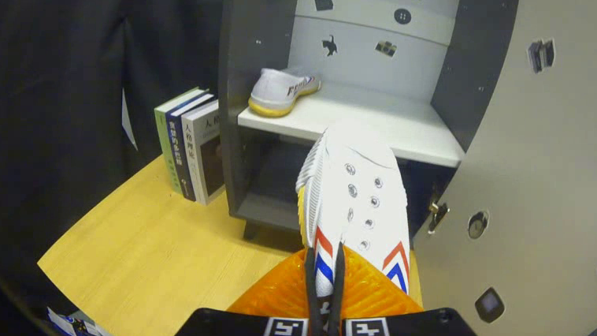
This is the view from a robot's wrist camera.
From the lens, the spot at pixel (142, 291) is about 37 centimetres away.
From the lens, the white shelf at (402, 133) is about 37 centimetres away.
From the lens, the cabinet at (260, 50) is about 36 centimetres away.
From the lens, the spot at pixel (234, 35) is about 27 centimetres away.
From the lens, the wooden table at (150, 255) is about 45 centimetres away.
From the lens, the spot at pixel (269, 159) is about 58 centimetres away.
